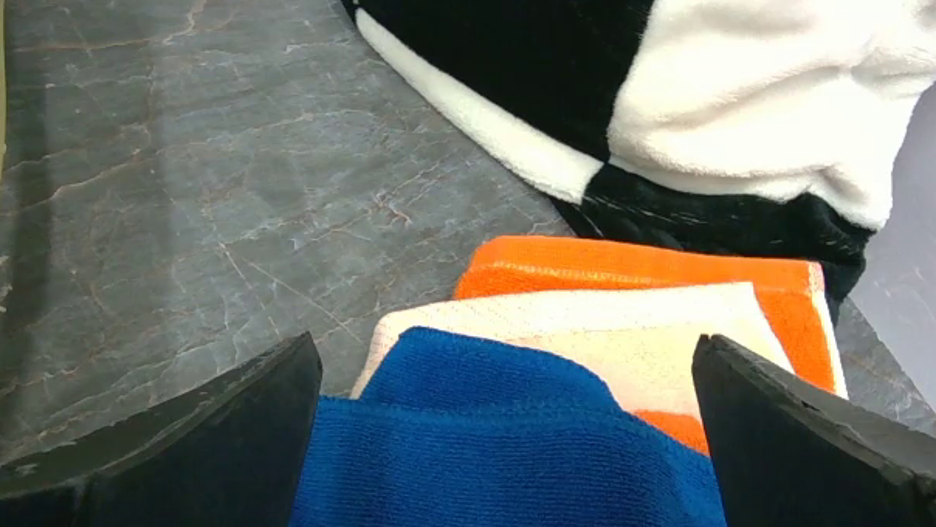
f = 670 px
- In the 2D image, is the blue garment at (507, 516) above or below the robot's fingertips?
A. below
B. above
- A
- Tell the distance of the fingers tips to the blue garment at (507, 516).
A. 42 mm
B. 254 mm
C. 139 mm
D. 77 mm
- A
